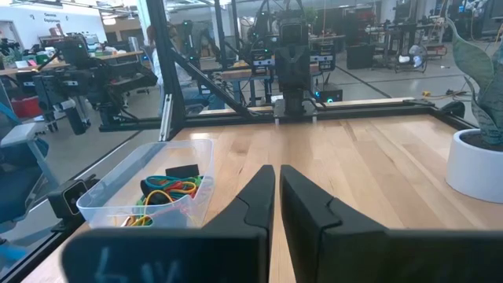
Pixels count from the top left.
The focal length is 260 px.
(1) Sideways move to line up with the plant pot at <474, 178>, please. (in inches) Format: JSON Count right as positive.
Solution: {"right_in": 11.9}
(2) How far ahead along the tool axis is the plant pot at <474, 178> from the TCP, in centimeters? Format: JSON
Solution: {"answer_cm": 21.8}
